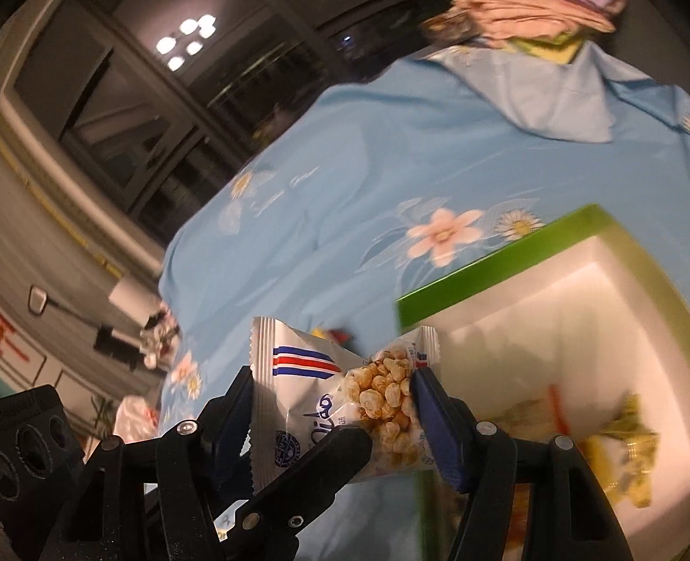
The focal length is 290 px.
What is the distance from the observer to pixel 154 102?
83.9 cm

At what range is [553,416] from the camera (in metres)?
0.145

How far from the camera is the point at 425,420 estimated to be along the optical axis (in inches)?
3.61

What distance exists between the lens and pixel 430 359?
12.1cm

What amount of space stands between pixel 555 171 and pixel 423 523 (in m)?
0.421

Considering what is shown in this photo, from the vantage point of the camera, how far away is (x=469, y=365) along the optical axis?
0.222 meters

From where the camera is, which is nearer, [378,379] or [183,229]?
[378,379]

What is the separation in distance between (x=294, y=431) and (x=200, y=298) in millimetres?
657

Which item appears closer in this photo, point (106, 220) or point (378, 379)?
point (378, 379)

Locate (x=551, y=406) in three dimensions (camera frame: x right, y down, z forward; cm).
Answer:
(15.0, 8.7, 15.2)

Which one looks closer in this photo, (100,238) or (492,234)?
(492,234)

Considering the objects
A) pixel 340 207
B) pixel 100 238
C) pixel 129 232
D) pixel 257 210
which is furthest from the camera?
pixel 129 232

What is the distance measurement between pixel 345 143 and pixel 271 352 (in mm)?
500

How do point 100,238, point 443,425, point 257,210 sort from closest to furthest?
point 443,425
point 257,210
point 100,238

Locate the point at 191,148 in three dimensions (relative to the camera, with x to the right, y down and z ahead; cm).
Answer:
(-64.7, -57.6, 100.9)

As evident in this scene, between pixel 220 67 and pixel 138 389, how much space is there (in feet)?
6.727

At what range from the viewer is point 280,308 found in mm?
471

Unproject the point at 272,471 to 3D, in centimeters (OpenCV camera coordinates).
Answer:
(-2.7, 7.1, 8.8)

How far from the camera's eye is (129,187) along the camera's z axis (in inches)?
41.31

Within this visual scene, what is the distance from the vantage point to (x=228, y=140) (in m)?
1.025

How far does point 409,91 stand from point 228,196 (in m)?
0.447

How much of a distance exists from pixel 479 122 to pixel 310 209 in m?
0.369

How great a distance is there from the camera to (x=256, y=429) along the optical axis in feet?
0.299
